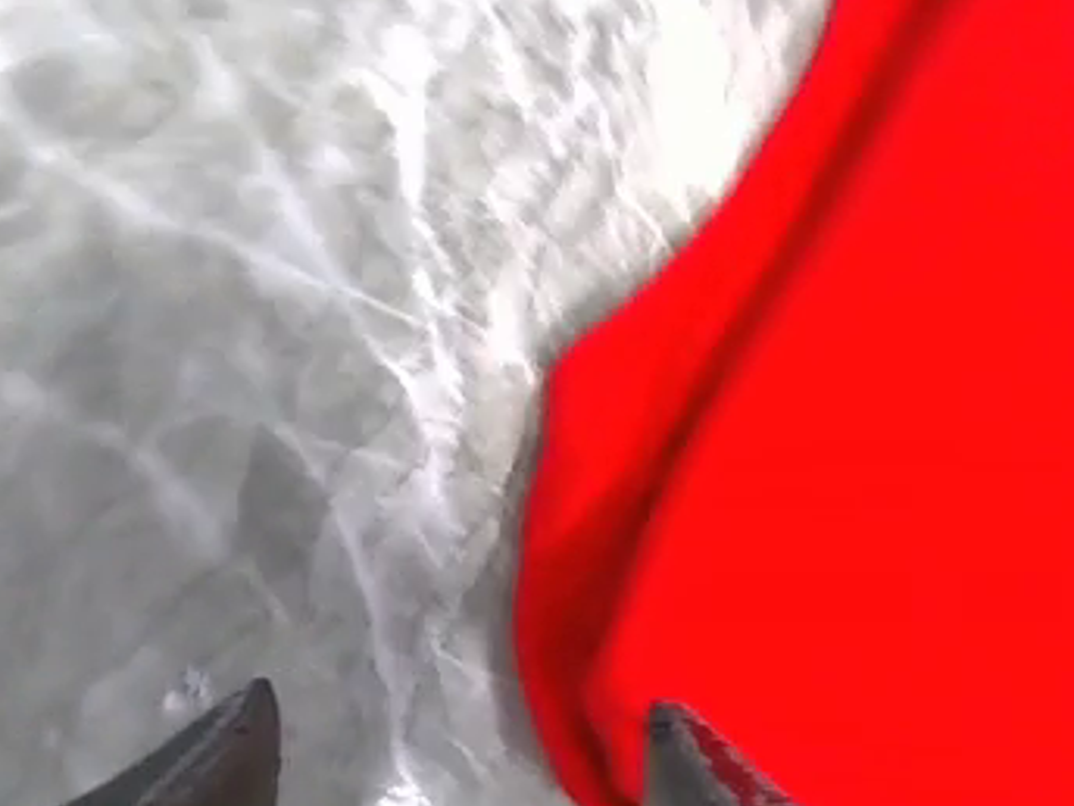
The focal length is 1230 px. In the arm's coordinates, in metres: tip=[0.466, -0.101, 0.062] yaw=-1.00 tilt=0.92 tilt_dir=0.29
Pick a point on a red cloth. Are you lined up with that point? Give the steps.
Red cloth: pixel (1034, 470)
Going straight down, the gripper lands at: (370, 686)
Gap right in the image ≈ 0.128 m
Gap up in the image ≈ 0.038 m
Image right, in the arm's axes = (cos(yaw), sin(yaw)) = (cos(-1.00), sin(-1.00)) = (0.540, -0.841)
Image up, in the arm's axes = (-sin(yaw), cos(yaw)) = (0.841, 0.540)
Move = gap right × image right + gap up × image up = 0.128 × (0.540, -0.841) + 0.038 × (0.841, 0.540) = (0.101, -0.087) m
Goal = tip + move = (0.466, -0.101) + (0.101, -0.087) = (0.567, -0.188) m
Distance to move = √(0.101² + (-0.087)²) = 0.133 m
Lined up (within 0.02 m)? 0.133 ≥ 0.02, so no
